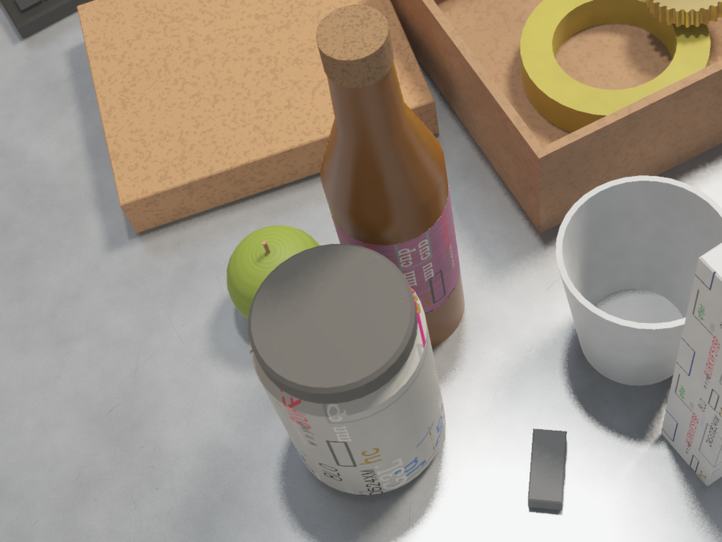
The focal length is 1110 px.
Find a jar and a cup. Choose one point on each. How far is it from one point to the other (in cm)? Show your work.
Jar: pixel (348, 366), depth ~ 48.5 cm
Cup: pixel (635, 272), depth ~ 61.3 cm
Difference across the image ~ 16.3 cm
Depth difference = 61.3 - 48.5 = 12.8 cm
Straight-line distance = sqrt(difference across the image**2 + depth difference**2) = sqrt(16.3**2 + 12.8**2) = 20.7 cm
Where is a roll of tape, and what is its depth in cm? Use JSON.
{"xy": [577, 97], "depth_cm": 67.0}
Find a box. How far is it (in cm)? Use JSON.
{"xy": [218, 97], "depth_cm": 70.5}
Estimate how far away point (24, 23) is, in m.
0.795
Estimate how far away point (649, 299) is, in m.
0.620
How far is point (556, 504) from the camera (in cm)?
56.4
